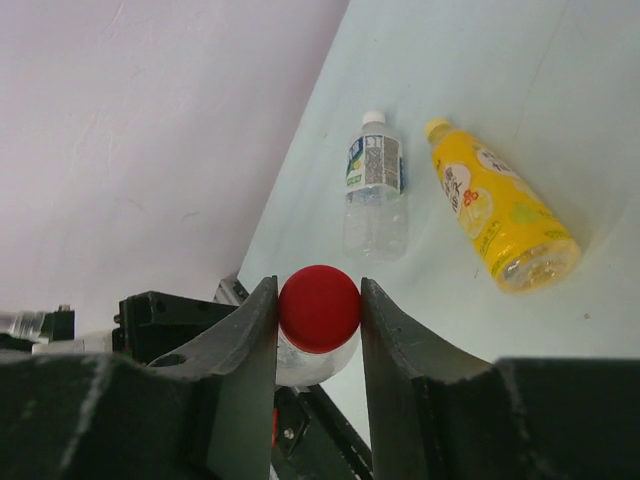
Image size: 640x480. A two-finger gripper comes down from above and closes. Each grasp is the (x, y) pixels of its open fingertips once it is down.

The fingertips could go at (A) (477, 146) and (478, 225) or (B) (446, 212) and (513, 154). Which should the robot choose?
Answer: B

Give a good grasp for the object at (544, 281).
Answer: [[447, 211], [514, 154]]

